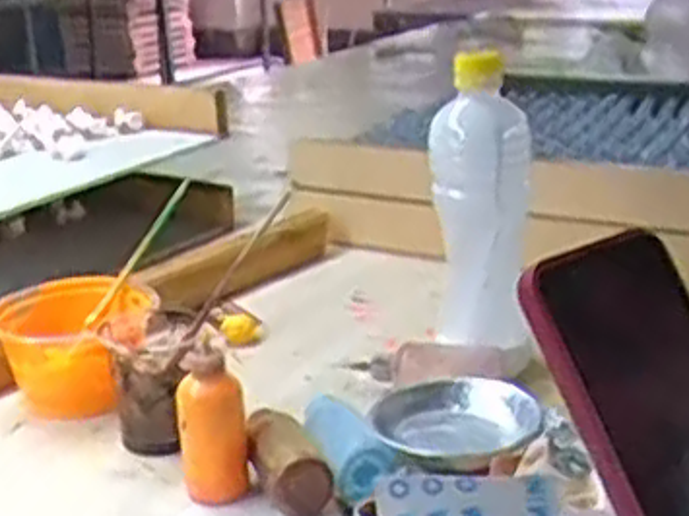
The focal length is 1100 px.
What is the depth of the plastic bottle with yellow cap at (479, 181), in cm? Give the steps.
Opposite edges: (479, 50), (479, 345)
Actual span: about 20.4 cm
Apparent span = 345 - 50 = 295 px
Depth = focal length * actual span / apparent span = 1100 * 20.4 / 295 = 76.1 cm
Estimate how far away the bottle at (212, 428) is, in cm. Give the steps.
Opposite edges: (206, 350), (219, 506)
Actual span: about 8.8 cm
Apparent span = sqrt((219 - 206)^2 + (506 - 350)^2) = 157 px
Depth = focal length * actual span / apparent span = 1100 * 8.8 / 157 = 61.7 cm
